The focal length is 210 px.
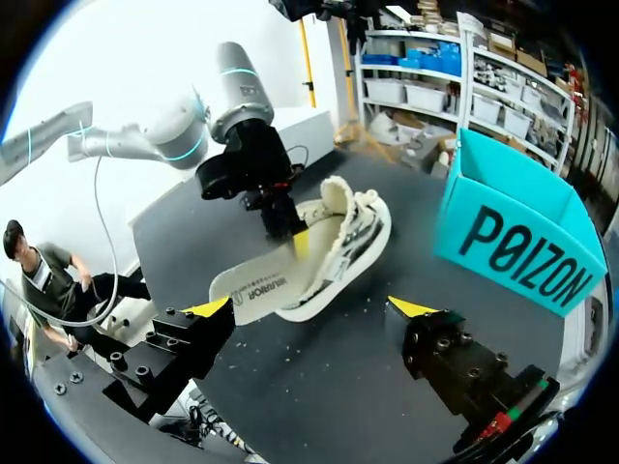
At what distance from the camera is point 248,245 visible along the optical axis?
38.5cm

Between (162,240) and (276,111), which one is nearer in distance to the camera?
(162,240)

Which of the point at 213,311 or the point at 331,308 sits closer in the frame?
the point at 213,311

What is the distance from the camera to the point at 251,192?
10.00 inches

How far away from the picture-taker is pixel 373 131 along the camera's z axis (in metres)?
2.27

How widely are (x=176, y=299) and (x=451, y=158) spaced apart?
2.02 m

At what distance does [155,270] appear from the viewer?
367mm

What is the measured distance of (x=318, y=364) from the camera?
0.717 ft

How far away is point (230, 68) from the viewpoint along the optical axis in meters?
0.20

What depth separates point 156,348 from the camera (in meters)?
0.05

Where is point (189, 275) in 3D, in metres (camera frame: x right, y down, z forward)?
(-0.238, 0.093, 0.346)

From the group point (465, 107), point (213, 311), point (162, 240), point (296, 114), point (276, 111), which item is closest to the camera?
point (213, 311)

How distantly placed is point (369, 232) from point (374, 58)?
225.9 cm

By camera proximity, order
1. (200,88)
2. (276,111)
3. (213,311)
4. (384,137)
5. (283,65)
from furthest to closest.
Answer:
(384,137)
(283,65)
(276,111)
(200,88)
(213,311)

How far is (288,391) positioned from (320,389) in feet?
0.13

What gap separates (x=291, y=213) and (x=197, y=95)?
226 millimetres

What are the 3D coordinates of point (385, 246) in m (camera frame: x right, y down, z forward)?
(0.132, 0.031, 0.339)

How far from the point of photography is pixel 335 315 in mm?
266

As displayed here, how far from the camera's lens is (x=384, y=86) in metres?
1.64

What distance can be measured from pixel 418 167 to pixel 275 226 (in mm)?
1608

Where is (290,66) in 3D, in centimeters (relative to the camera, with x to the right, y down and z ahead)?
(-19.8, -168.6, 161.8)

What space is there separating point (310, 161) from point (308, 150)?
0.135 feet

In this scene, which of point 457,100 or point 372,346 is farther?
point 457,100
